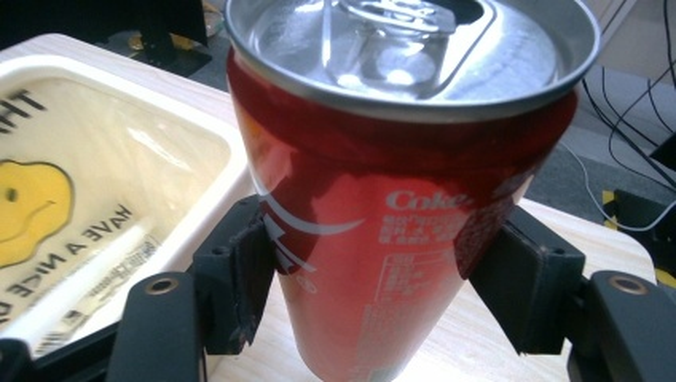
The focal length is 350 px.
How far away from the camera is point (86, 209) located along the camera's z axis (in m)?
0.258

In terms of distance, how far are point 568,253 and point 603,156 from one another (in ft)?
5.463

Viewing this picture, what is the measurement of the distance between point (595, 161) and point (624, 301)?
1.623 metres

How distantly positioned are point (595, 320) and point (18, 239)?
0.990 ft

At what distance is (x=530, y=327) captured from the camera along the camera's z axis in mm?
73

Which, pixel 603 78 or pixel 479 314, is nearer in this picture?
pixel 479 314

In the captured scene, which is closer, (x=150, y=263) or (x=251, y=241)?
(x=251, y=241)

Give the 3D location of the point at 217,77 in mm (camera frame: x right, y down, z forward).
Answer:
(-514, -489, 1483)

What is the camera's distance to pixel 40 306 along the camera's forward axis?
0.246 meters

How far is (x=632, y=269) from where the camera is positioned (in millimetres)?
315

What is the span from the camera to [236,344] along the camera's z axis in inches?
2.85

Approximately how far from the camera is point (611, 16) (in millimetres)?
1099

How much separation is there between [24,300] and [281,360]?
0.185 metres

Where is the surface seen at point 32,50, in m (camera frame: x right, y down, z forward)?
(-0.412, -0.191, 0.466)

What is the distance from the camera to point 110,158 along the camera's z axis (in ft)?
0.823

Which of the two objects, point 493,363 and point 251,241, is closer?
point 251,241

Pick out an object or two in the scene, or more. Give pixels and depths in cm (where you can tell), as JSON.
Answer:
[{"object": "red can", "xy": [399, 199]}, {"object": "bin", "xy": [227, 171], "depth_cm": 16.0}]

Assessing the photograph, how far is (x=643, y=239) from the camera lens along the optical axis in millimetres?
1111
